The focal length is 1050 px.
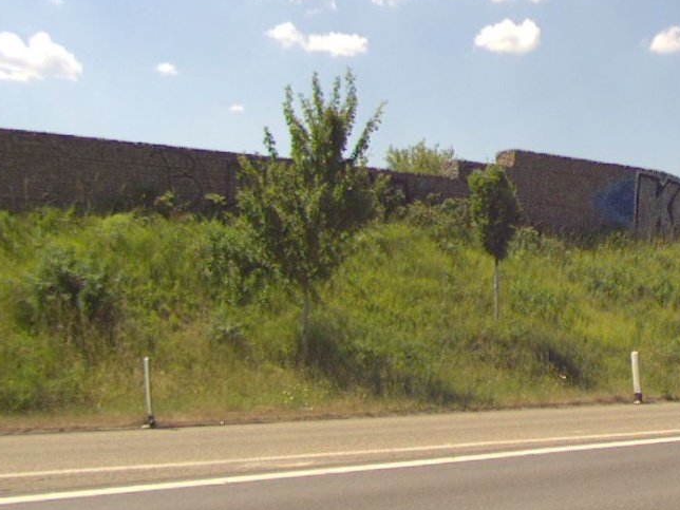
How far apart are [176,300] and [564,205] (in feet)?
46.3

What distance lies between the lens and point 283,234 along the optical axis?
2182 centimetres

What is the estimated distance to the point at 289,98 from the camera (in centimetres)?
2296

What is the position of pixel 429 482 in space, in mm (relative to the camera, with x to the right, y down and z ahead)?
(851, 2068, 9846)

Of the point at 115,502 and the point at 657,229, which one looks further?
the point at 657,229

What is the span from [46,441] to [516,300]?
13507 mm

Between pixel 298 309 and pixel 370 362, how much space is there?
7.08 feet

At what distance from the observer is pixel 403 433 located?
14681 millimetres

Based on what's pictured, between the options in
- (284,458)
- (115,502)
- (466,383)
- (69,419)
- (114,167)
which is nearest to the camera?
(115,502)

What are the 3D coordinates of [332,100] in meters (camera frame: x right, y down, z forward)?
(-0.10, -2.99, 21.73)

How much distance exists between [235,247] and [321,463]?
1390 cm

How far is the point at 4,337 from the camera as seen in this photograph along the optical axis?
2094 cm

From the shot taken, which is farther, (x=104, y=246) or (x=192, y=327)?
(x=104, y=246)

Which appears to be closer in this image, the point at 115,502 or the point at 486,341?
the point at 115,502

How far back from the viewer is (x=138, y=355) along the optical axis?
70.6ft

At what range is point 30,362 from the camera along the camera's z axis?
813 inches

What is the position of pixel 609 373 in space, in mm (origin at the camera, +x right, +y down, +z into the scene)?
(6455, 2708, 24380)

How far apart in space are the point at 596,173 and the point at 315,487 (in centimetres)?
2539

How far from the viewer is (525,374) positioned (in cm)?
2347

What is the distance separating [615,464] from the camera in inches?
425

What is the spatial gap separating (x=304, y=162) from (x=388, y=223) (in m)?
6.64

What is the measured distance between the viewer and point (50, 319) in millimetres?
21792

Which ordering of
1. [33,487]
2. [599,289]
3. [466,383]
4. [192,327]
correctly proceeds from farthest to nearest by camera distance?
[599,289]
[192,327]
[466,383]
[33,487]
